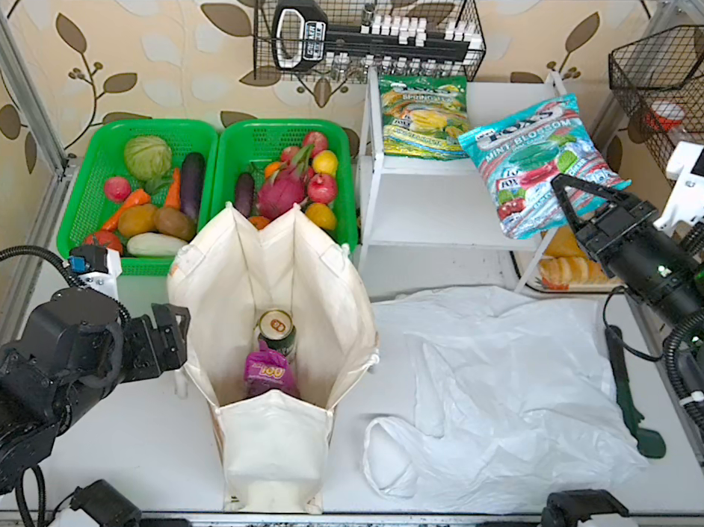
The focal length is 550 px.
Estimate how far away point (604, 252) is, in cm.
51.0
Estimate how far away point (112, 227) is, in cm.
107.8
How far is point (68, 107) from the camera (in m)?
1.154
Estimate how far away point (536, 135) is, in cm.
61.4
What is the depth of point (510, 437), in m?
0.843
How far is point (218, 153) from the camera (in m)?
1.112
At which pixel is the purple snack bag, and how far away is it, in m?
(264, 369), 0.783 m
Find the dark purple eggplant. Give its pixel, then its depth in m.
(193, 167), 1.163 m
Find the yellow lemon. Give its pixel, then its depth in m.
(324, 162), 1.114 m
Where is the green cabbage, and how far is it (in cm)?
(149, 157), 113.0 cm
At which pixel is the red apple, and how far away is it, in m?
(322, 187), 1.084 m
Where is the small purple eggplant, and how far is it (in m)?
(244, 185), 1.143 m
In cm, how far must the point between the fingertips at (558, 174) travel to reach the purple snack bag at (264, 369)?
45.9
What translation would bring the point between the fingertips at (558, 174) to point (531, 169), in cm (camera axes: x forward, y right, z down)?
1.6, -2.1, -0.7
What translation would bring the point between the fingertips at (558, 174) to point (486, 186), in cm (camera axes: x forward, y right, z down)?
5.0, -5.8, 1.1
